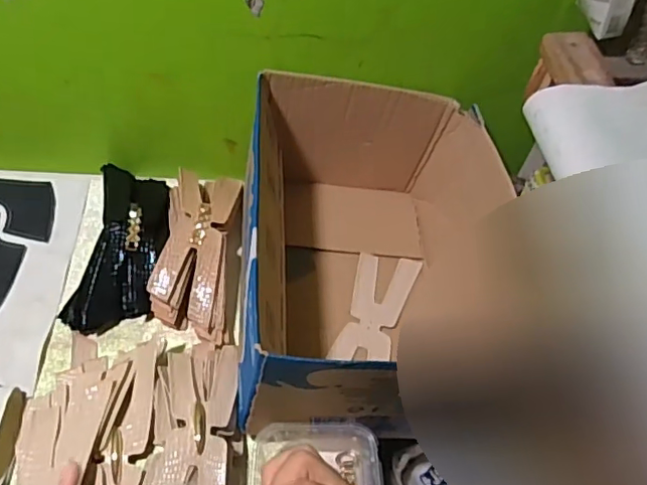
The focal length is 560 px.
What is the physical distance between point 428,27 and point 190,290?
1.286ft

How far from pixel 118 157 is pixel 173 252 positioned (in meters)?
0.21

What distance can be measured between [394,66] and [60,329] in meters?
0.49

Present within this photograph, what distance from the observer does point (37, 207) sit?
28.66 inches

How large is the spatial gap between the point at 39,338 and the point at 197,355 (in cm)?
17.8

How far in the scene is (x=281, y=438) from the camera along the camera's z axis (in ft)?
1.88

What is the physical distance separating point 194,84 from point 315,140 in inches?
6.50

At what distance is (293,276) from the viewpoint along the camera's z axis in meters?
0.69

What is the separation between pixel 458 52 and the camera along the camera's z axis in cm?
64.8

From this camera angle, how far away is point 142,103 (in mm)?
695

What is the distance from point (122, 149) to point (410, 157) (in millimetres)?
390

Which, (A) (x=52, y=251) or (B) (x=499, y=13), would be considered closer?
(B) (x=499, y=13)

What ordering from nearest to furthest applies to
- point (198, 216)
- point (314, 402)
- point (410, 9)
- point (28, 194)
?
point (314, 402), point (410, 9), point (198, 216), point (28, 194)

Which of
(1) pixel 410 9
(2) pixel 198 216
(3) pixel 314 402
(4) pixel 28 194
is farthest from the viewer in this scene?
(4) pixel 28 194

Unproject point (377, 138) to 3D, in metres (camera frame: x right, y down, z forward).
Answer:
(0.069, -0.134, 0.728)

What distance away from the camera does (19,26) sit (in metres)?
0.60

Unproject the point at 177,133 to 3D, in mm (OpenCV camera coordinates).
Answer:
(-193, -144, 738)

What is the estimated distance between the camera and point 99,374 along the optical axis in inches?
23.30

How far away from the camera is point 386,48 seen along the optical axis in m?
0.64

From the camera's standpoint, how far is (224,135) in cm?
73.9

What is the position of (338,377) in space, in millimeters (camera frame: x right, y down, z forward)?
(12, 111, 463)

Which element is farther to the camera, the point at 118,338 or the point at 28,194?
the point at 28,194

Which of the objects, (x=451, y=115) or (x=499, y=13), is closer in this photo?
(x=499, y=13)
